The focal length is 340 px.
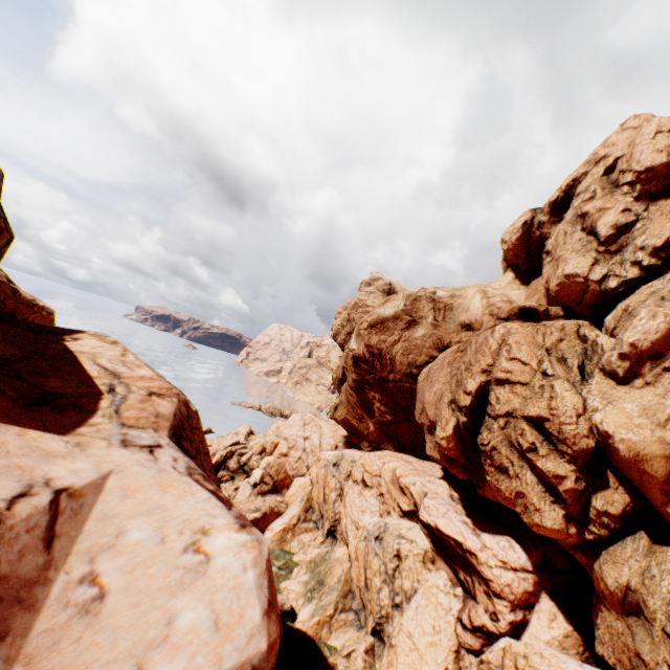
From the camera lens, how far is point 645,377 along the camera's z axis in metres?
10.7

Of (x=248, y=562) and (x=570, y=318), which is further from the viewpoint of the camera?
(x=570, y=318)

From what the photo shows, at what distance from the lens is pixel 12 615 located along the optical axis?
5.48m

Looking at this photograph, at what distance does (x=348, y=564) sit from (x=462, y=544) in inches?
376

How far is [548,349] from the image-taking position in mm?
14617

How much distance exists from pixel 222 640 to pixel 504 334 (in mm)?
14802

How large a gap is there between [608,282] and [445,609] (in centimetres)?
1797

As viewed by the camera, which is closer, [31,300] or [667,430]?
[667,430]

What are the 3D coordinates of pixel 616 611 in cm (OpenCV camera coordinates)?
(963, 949, 1148)

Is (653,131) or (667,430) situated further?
(653,131)

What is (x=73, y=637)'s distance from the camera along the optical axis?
5.80 m

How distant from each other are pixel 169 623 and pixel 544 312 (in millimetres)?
19161

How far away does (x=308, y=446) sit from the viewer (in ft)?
131

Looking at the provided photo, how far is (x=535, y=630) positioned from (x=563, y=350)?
1219cm

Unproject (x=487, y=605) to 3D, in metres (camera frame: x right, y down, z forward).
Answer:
(7.02, 12.48, 15.45)

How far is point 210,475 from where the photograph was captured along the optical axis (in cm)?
1394

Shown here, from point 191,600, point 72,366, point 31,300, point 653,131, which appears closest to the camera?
point 191,600

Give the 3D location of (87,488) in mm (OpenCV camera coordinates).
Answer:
(-5829, 3611, 7887)

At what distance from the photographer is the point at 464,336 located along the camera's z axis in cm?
2414

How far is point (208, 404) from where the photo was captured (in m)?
75.1

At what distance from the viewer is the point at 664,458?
960 centimetres

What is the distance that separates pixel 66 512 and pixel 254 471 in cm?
2988

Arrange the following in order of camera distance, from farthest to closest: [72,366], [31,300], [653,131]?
[31,300]
[653,131]
[72,366]
